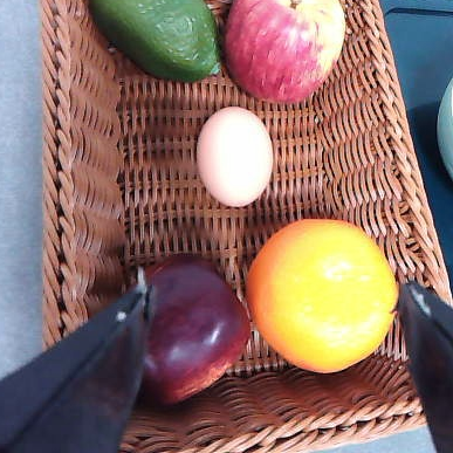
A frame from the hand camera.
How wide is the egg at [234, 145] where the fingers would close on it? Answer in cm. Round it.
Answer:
4 centimeters
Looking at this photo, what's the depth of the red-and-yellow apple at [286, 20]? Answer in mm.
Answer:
292 millimeters
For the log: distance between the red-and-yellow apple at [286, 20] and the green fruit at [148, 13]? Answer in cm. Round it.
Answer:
8 centimeters
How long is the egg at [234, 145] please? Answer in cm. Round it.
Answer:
6 centimeters
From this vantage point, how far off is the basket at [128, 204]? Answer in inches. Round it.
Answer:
12 inches
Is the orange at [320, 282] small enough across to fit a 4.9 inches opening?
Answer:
Yep
